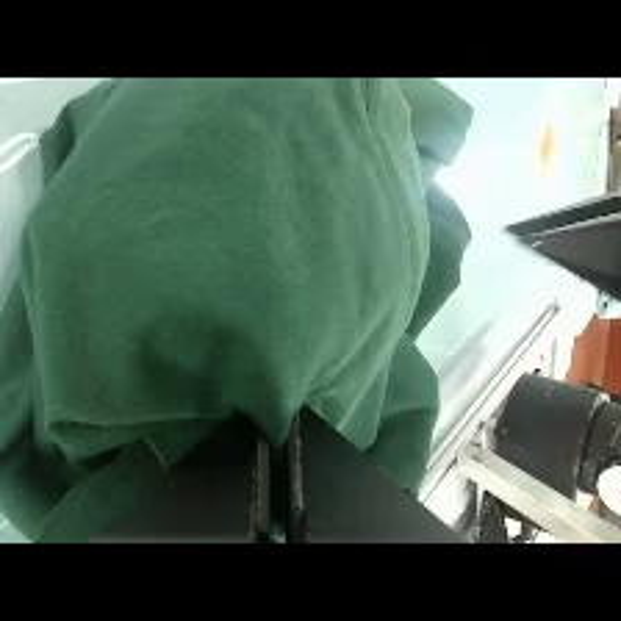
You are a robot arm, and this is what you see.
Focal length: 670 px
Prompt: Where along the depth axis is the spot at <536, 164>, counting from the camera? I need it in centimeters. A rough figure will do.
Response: About 59 centimeters from the camera.

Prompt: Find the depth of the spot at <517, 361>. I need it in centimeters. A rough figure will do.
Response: Its depth is about 65 centimeters.

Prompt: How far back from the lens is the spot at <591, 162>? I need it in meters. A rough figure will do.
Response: 0.74 meters, roughly.

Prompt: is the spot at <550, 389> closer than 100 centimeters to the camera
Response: Yep

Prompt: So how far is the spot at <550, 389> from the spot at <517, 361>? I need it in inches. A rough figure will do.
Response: roughly 2 inches

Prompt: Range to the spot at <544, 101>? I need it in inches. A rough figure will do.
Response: I'd say 23 inches.

